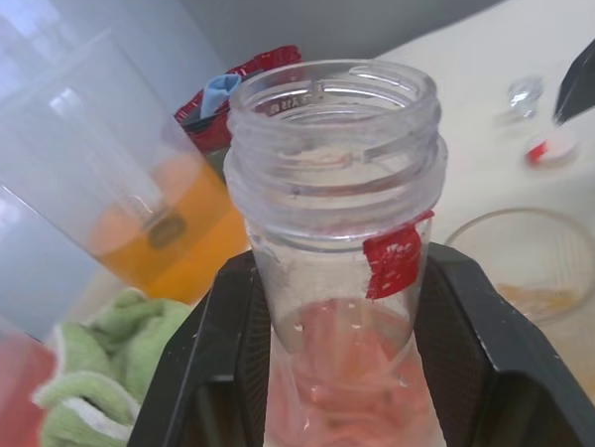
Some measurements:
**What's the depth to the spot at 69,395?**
About 29.2 cm

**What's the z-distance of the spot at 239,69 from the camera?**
About 66.5 cm

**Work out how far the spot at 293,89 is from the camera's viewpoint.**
About 7.5 cm

